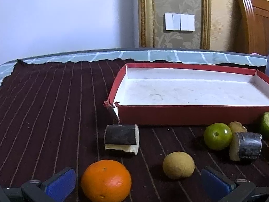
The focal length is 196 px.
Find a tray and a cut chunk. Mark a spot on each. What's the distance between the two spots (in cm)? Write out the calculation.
Tray: pixel (211, 115), depth ≈ 24.7 cm
Cut chunk: pixel (121, 139), depth ≈ 20.5 cm
Gap across the image ≈ 11.7 cm
Depth gap = 24.7 - 20.5 = 4.2 cm
Distance = √(gap across the image² + depth gap²) = √(11.7² + 4.2²) = 12.4 cm
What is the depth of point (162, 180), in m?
0.19
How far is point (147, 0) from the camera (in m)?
0.80
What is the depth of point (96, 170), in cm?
15.7
